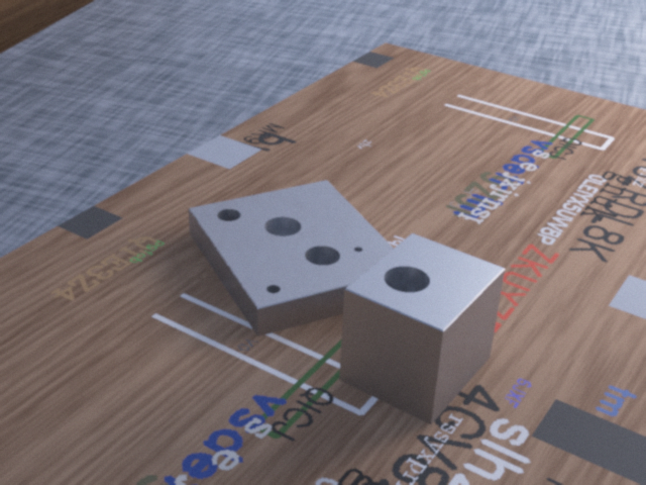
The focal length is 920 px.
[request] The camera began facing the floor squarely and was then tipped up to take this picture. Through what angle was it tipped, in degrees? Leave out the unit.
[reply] 57
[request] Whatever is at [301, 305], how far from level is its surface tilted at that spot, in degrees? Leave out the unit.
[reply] 90
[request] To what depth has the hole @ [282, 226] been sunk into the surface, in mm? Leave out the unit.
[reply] 7
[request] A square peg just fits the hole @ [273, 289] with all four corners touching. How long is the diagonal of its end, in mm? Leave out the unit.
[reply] 7
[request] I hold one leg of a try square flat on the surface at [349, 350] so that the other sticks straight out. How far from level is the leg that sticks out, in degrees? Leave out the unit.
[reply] 0
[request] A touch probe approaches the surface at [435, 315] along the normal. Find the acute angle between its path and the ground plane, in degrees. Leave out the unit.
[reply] 90
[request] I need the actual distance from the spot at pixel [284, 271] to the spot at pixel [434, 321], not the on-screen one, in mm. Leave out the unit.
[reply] 117
